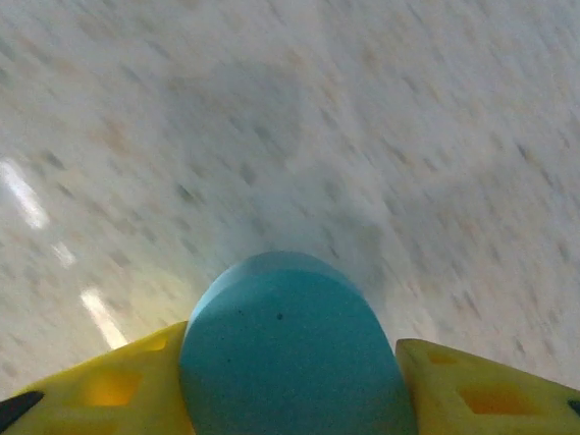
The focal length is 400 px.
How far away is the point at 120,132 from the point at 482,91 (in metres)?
0.088

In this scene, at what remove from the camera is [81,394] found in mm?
65

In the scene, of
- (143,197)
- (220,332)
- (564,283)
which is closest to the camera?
(220,332)

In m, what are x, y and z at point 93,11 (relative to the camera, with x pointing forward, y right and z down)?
(0.083, -0.042, -0.044)

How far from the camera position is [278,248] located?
0.332 ft

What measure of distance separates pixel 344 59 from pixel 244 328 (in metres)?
0.064

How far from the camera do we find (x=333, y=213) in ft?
0.331

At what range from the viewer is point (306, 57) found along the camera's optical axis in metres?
0.091

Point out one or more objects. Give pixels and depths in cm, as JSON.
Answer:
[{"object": "teal case", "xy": [291, 368], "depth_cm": 7.3}]

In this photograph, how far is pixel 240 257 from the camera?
10.1cm

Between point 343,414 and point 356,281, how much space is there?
39 millimetres

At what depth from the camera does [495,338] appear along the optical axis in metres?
0.117

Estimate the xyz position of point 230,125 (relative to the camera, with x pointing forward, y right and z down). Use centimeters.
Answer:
(9.2, -1.4, -2.1)

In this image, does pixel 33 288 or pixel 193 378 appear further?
pixel 33 288

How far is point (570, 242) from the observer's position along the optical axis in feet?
0.369

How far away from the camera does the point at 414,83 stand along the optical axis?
9.5 cm

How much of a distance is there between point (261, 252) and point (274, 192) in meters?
0.016

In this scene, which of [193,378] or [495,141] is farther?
[495,141]
